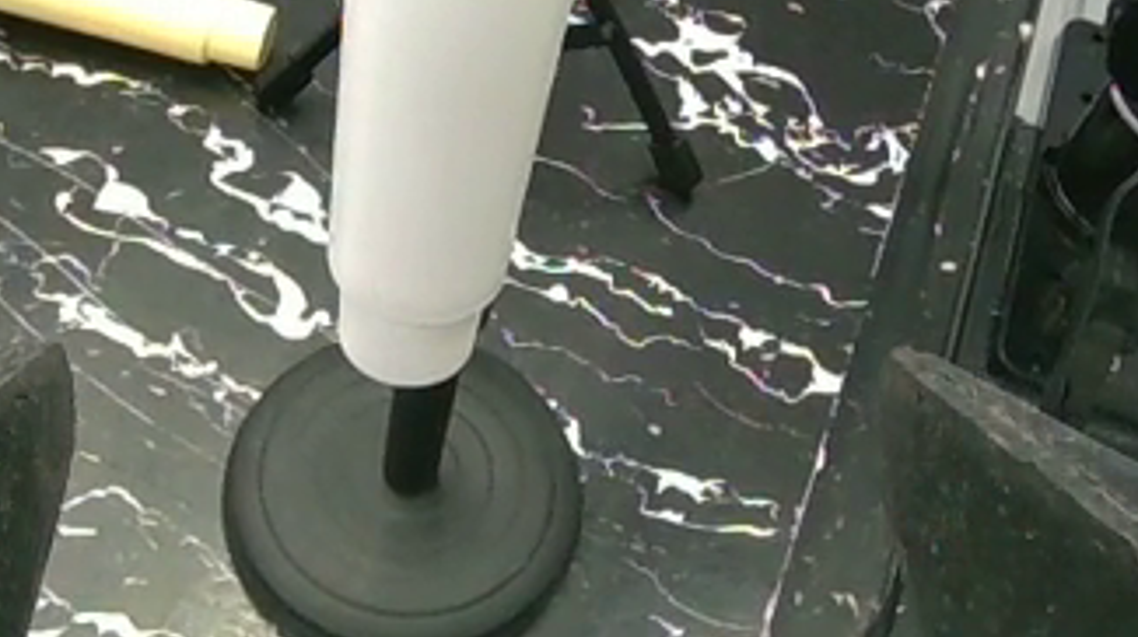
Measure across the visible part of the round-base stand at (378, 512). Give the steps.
True span ≈ 10.7 cm
Edge pixels: (224, 506), (577, 522)
Apparent span = √((577 - 224)² + (522 - 506)²) = 353 px
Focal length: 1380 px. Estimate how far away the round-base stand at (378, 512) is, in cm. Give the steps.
Depth = focal length · true span / apparent span = 1380 · 10.7 / 353 = 41.8 cm
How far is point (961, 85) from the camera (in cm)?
57.6
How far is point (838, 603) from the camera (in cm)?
42.8
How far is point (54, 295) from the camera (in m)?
0.454
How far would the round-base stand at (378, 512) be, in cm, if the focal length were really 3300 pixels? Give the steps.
Depth = focal length · true span / apparent span = 3300 · 10.7 / 353 = 100.0 cm
